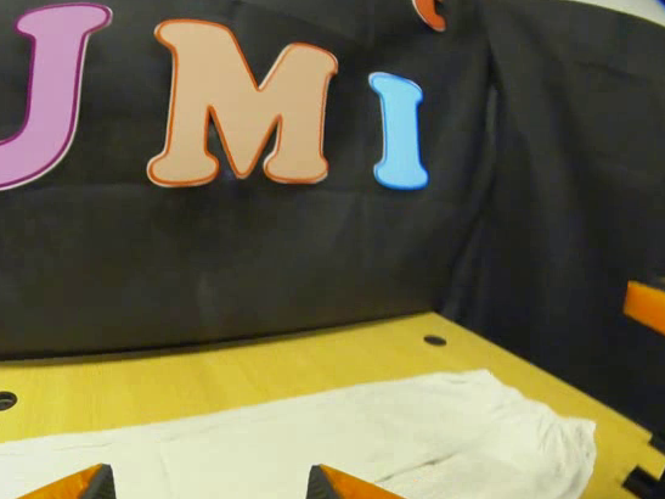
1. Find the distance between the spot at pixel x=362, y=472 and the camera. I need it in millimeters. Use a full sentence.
The camera sees the spot at pixel x=362, y=472 at a depth of 356 mm.
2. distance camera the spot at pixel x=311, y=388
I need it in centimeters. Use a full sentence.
In this image, the depth of the spot at pixel x=311, y=388 is roughly 54.0 cm.
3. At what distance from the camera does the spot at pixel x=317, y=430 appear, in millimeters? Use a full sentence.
The camera sees the spot at pixel x=317, y=430 at a depth of 434 mm.
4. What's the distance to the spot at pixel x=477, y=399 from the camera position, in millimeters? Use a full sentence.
Along the camera's viewing axis, the spot at pixel x=477, y=399 is 530 mm out.
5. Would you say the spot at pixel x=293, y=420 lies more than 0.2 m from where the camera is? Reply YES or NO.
YES
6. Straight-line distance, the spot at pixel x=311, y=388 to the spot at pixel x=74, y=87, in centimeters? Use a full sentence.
The Euclidean distance from the spot at pixel x=311, y=388 to the spot at pixel x=74, y=87 measures 59.1 cm.
